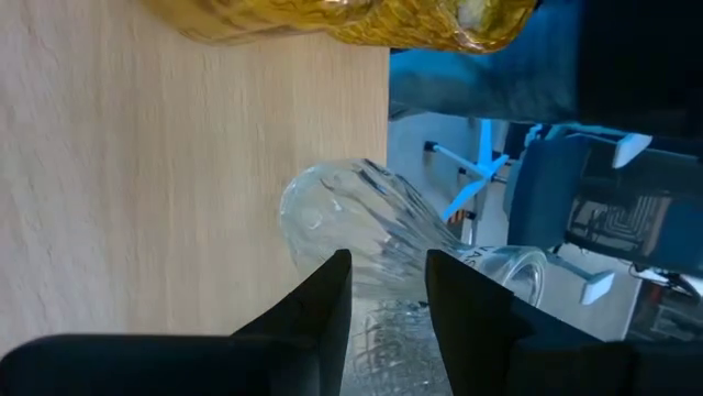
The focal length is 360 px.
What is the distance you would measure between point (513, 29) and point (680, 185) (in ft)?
5.974

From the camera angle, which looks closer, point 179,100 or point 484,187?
point 179,100

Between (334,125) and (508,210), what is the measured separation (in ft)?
4.804

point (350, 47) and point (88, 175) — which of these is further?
point (350, 47)

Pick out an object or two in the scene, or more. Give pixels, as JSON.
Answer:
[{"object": "clear vase", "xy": [363, 237]}]

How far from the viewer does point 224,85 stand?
141mm

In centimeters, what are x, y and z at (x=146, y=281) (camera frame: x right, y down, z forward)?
(-8.4, 3.2, 14.2)

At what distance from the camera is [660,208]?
1.492 m

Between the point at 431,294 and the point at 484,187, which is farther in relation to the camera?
the point at 484,187

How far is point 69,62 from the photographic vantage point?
11.0cm

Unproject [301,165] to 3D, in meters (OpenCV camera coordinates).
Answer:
(-0.026, -0.018, 0.174)

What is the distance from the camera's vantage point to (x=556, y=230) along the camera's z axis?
1612mm

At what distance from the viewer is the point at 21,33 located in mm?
102

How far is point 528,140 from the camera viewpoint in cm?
146.4

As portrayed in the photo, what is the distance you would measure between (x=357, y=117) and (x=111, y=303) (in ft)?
0.448

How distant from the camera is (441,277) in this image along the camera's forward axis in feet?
0.294

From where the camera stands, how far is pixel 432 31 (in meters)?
0.122

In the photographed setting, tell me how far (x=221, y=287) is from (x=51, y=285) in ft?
0.201
